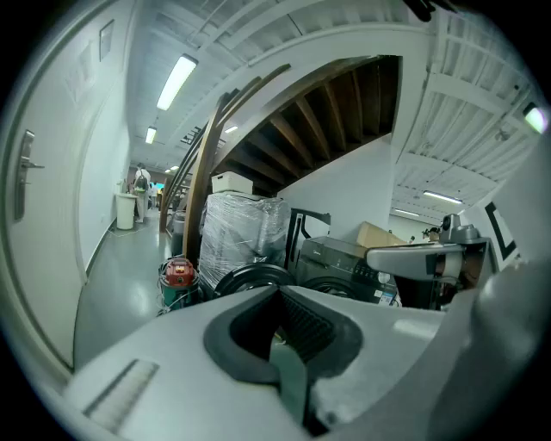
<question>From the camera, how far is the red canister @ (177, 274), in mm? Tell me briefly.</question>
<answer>Roughly 767 millimeters.</answer>
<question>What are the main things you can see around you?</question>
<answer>I can see a wooden staircase, a plastic-wrapped stack, a red and green machine, a door with a metal handle, and ceiling lights.</answer>
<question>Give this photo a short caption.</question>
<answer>Cluttered storage area in a workshop</answer>
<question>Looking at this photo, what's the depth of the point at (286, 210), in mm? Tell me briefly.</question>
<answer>Looks like 1025 millimeters.</answer>
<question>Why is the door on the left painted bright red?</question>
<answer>The door on the left isn't red; it's white or pale grey.</answer>
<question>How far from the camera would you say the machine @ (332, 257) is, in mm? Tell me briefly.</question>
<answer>It's about 673 millimeters away.</answer>
